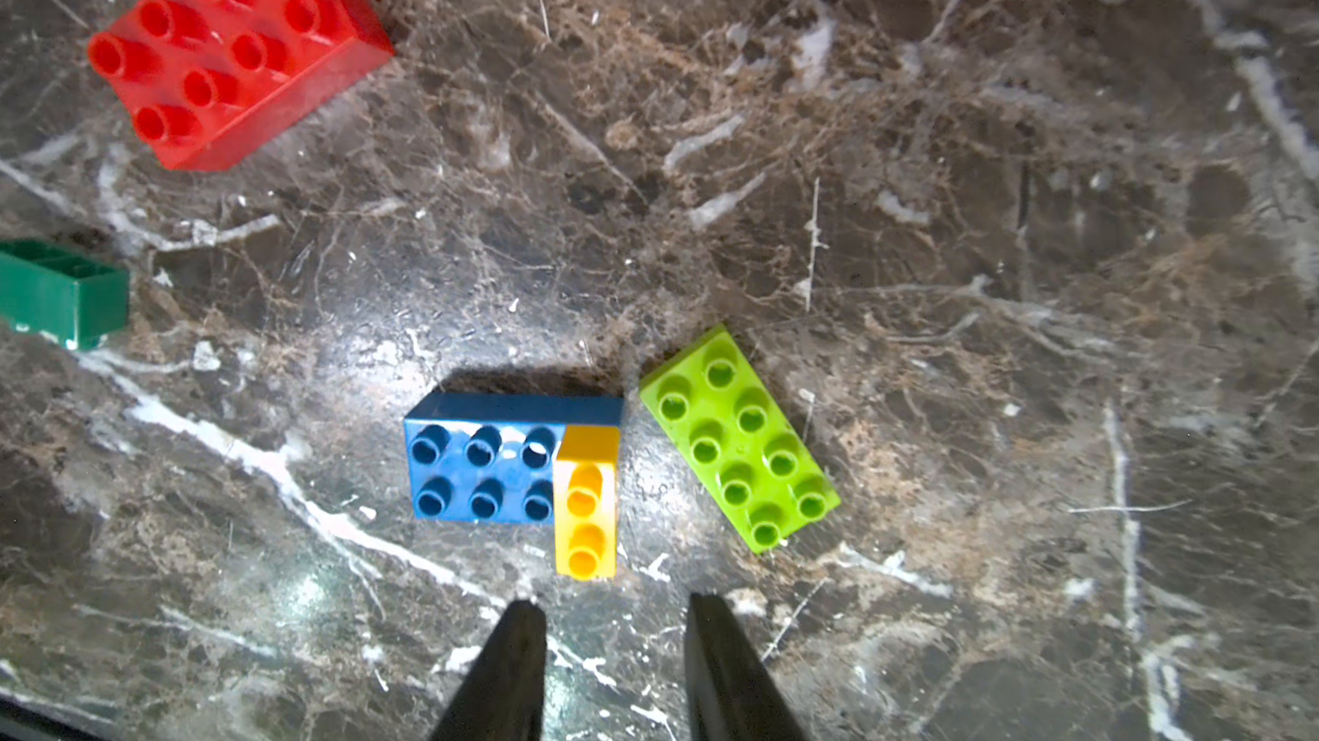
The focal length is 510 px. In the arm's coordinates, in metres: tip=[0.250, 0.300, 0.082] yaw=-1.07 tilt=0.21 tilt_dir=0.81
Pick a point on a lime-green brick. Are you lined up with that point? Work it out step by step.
Lime-green brick: at (705, 396)
Where the gripper would land: (634, 441)
Offset right in the image ≈ 0.021 m
Offset up in the image ≈ 0.019 m
Image right, in the arm's axes = (cos(yaw), sin(yaw)) = (cos(-1.07), sin(-1.07)) = (0.480, -0.877)
Image up, in the arm's axes = (-sin(yaw), cos(yaw)) = (0.877, 0.480)
Move = offset right * image right + offset up * image up = 0.021 * (0.480, -0.877) + 0.019 * (0.877, 0.480) = (0.027, -0.009) m
New position = tip + move = (0.250, 0.300) + (0.027, -0.009) = (0.277, 0.291) m
Length of the move = sqrt(0.027^2 + (-0.009)^2) = 0.028 m
Lined up (within 0.02 m)? 0.028 >= 0.02, so no
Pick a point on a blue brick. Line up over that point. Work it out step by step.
Blue brick: at (480, 440)
Where the gripper would land: (634, 441)
Offset right in the image ≈ -0.043 m
Offset up in the image ≈ 0.011 m
Image right, in the arm's axes = (cos(yaw), sin(yaw)) = (cos(-1.07), sin(-1.07)) = (0.480, -0.877)
Image up, in the arm's axes = (-sin(yaw), cos(yaw)) = (0.877, 0.480)
Move = offset right * image right + offset up * image up = -0.043 * (0.480, -0.877) + 0.011 * (0.877, 0.480) = (-0.011, 0.043) m
New position = tip + move = (0.250, 0.300) + (-0.011, 0.043) = (0.239, 0.343) m
Length of the move = sqrt((-0.011)^2 + 0.043^2) = 0.044 m
Lined up before the move (within 0.02 m)? 0.044 >= 0.02, so no
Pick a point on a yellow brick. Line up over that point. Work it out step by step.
Yellow brick: at (585, 465)
Where the gripper would land: (634, 441)
Offset right in the image ≈ -0.011 m
Offset up in the image ≈ 0.013 m (measured in the arm's xy plane; from this camera angle, the point appears below the landing spot)
Image right, in the arm's axes = (cos(yaw), sin(yaw)) = (cos(-1.07), sin(-1.07)) = (0.480, -0.877)
Image up, in the arm's axes = (-sin(yaw), cos(yaw)) = (0.877, 0.480)
Move = offset right * image right + offset up * image up = -0.011 * (0.480, -0.877) + 0.013 * (0.877, 0.480) = (0.006, 0.016) m
New position = tip + move = (0.250, 0.300) + (0.006, 0.016) = (0.256, 0.316) m
Length of the move = sqrt(0.006^2 + 0.016^2) = 0.017 m
Lined up before the move (within 0.02 m)? 0.017 < 0.02, so yes
